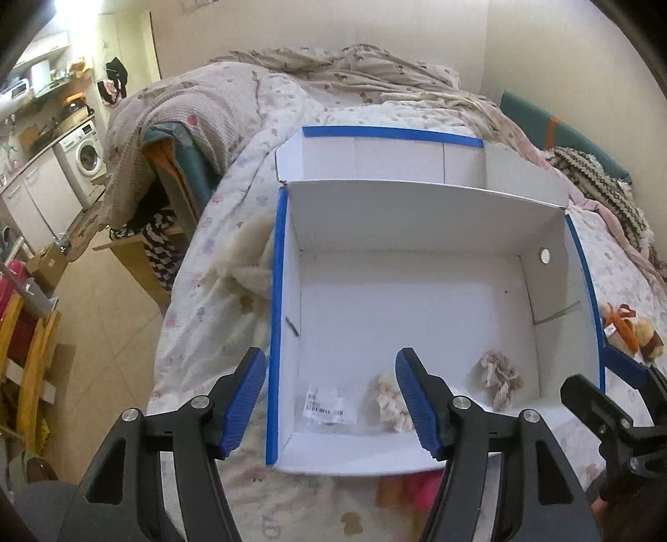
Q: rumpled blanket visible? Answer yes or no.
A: yes
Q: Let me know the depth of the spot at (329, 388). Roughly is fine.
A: About 26 centimeters from the camera.
